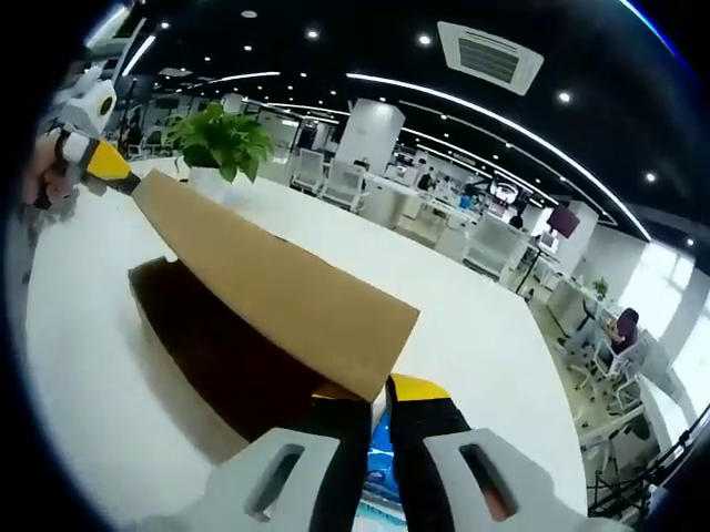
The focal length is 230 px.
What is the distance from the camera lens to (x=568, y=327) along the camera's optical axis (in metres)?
2.433

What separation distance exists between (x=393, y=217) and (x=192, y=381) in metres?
3.484

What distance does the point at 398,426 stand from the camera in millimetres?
62

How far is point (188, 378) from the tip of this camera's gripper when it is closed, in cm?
24.0

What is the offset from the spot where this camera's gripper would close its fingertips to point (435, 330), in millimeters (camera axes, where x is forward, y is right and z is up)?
(328, 117, -69)

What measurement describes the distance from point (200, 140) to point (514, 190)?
3284 millimetres

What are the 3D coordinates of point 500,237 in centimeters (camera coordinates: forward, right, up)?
(193.7, 119.3, 30.1)

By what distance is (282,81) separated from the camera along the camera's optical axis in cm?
408.5

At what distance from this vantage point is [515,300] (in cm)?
80.2

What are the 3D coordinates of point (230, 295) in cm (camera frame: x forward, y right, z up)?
(8.6, -6.0, -1.1)

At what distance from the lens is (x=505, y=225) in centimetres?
188.3

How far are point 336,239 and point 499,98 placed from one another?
3.401 metres

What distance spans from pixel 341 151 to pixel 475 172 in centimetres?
338.0

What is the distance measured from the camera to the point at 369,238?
0.806m

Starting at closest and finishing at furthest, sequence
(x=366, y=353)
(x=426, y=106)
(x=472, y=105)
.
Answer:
(x=366, y=353) < (x=472, y=105) < (x=426, y=106)

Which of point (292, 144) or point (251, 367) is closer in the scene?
point (251, 367)

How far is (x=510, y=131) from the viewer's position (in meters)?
3.310

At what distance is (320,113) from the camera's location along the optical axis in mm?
5163

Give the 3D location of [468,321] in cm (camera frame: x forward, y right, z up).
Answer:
(53.1, 23.5, -12.7)

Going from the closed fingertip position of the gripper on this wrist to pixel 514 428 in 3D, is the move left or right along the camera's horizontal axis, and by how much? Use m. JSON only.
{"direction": "right", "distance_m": 0.222}

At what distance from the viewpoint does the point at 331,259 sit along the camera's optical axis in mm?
570

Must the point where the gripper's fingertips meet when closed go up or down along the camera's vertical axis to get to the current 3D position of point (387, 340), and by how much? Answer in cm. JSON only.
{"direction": "up", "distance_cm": 2.9}

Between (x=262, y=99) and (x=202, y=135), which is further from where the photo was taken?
(x=262, y=99)

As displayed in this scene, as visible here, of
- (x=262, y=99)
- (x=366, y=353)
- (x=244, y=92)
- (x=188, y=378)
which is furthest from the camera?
(x=262, y=99)

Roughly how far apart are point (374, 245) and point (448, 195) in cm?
503.1

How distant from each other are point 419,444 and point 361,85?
548.1cm

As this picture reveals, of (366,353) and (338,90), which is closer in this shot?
(366,353)
